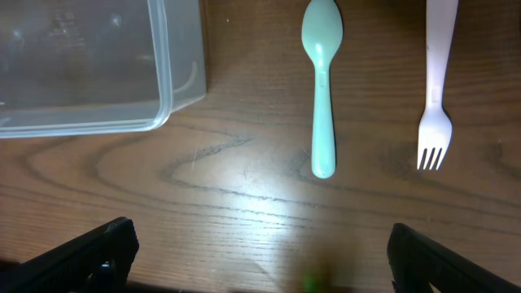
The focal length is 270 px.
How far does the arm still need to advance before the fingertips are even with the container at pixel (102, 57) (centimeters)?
20.7
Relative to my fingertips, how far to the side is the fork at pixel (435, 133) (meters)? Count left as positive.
-0.149
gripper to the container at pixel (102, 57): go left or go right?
left
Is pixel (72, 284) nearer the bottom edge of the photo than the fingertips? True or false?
True
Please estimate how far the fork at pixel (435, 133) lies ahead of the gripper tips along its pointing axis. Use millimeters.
136
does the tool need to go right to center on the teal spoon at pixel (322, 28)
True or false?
True
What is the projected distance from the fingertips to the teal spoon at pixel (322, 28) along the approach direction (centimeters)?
16.4
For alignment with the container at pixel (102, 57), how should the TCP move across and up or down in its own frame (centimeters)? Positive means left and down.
(16.0, -4.2)
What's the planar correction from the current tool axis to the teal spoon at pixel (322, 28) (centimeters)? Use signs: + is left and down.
(-5.2, -6.9)
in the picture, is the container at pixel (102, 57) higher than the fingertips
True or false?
True
